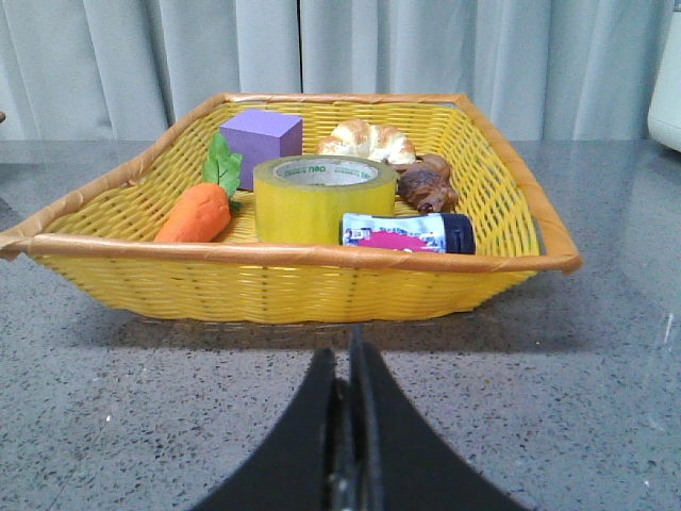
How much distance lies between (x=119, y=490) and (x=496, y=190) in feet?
0.964

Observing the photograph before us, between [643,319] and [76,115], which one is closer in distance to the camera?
[643,319]

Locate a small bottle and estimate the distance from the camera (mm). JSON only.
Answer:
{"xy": [410, 233], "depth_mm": 305}

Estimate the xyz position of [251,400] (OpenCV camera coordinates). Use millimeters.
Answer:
(-41, 75, 250)

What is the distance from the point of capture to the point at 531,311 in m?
0.319

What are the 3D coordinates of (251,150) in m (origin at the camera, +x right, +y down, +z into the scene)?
(-0.078, -0.084, 0.478)

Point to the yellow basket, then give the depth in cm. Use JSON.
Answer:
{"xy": [298, 281], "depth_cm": 26.5}

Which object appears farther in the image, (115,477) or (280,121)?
(280,121)

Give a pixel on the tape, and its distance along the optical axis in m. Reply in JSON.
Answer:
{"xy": [325, 198], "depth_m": 0.356}

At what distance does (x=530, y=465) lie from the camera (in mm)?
213

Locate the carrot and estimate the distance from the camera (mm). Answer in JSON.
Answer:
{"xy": [196, 213], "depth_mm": 379}

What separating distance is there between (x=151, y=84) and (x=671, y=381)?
708 mm

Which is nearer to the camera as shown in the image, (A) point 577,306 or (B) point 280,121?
(A) point 577,306

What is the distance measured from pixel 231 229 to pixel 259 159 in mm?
86

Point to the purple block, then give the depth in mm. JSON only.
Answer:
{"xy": [261, 132], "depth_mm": 470}

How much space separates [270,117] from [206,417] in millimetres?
335

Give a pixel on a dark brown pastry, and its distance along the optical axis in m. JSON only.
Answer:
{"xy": [426, 187], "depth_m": 0.442}

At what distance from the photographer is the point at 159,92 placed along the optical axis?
75.4 centimetres

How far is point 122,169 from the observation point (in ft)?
1.306

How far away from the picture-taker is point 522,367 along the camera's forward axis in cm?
27.0

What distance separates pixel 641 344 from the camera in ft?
0.941

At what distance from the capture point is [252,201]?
0.484m

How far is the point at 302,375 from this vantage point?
0.267 m
